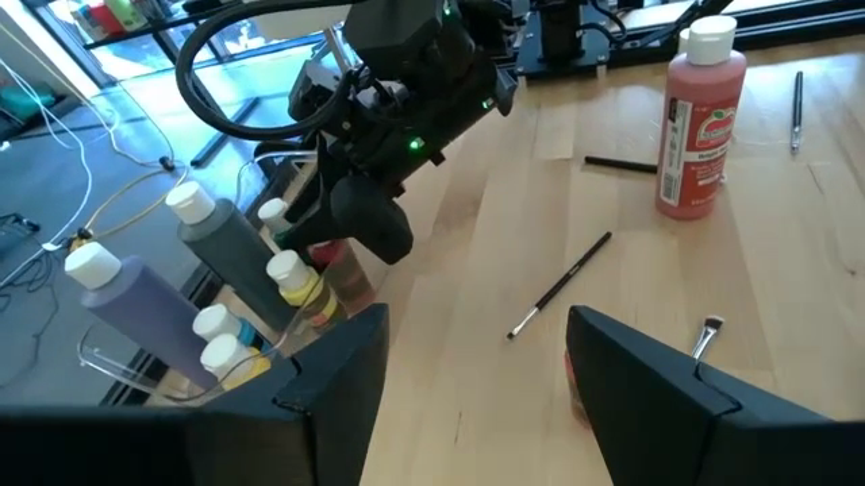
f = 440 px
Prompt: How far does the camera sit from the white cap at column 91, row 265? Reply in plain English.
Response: Looks like 30.6 centimeters.

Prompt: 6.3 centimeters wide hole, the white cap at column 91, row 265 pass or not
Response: yes

